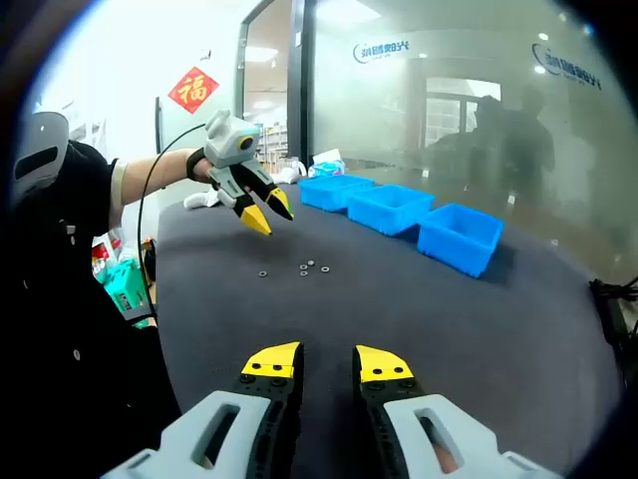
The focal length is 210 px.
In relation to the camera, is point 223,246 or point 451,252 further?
point 223,246

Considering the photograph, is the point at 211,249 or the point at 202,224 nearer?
the point at 211,249

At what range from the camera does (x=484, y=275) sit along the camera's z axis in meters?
0.24

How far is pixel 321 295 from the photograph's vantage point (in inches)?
8.64

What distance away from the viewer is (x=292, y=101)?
83.5 centimetres

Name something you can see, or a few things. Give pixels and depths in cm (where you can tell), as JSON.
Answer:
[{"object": "red sign", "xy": [194, 89], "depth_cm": 107.9}, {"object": "washers", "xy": [304, 267], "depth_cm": 26.5}, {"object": "bins", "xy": [391, 207]}]

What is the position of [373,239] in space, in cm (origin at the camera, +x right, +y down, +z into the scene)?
(7.3, -1.1, 34.1)

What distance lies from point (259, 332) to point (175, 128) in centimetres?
184.4

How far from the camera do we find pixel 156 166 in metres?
0.25

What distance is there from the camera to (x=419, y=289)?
22.5cm

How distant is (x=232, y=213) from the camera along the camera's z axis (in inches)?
18.24

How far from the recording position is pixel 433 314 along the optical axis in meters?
0.19

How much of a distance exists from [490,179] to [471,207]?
106 mm

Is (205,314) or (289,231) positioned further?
(289,231)

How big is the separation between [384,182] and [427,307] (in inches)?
23.30

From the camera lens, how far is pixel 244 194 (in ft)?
0.90

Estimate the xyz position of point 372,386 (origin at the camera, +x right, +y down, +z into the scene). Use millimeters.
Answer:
(17, 55, 68)

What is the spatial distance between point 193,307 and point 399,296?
228 millimetres
